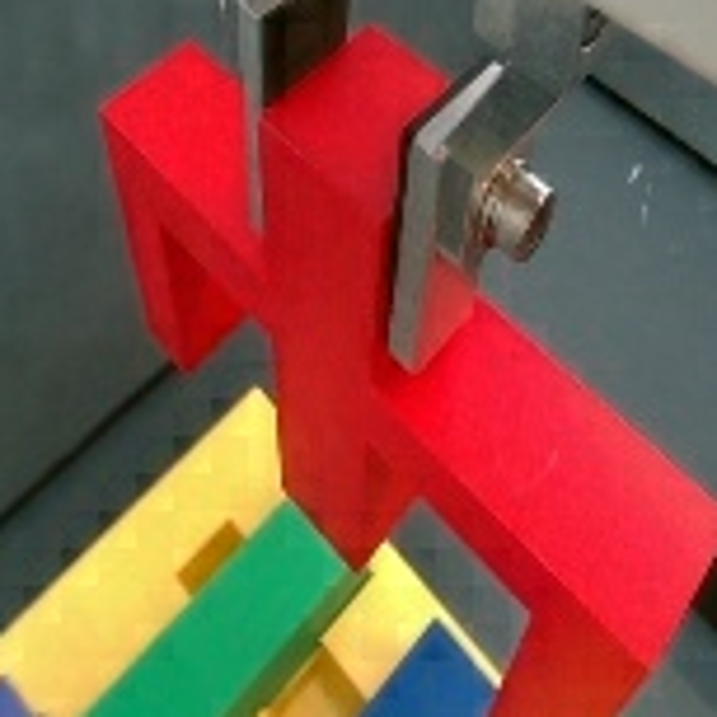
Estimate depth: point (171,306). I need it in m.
0.210
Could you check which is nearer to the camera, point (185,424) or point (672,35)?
point (672,35)
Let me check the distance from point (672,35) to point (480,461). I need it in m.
0.080
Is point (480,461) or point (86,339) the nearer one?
point (480,461)
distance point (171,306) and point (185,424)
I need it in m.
0.230
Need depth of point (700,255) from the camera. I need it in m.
0.506
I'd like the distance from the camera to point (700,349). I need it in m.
0.469
